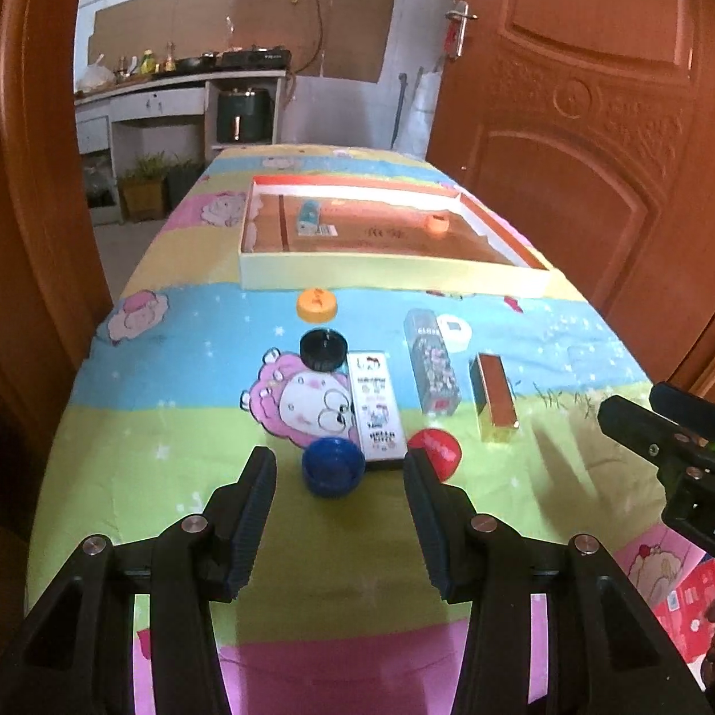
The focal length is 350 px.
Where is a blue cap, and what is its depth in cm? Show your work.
Pixel: (333, 466)
Edge pixels: (302, 467), (366, 467)
Apparent size = 366 - 302 = 64 px
Physical size ~ 3.1 cm
Distance = focal length * physical size / apparent size = 350 * 3.1 / 64 = 17.0 cm
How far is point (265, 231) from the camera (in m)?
0.344
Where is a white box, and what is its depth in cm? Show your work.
Pixel: (376, 408)
Edge pixels: (354, 409), (396, 401)
Apparent size = sqrt((396 - 354)**2 + (409 - 401)**2) = 43 px
Physical size ~ 2.4 cm
Distance = focal length * physical size / apparent size = 350 * 2.4 / 43 = 19.5 cm
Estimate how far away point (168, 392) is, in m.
0.191
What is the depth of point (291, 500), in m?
0.159
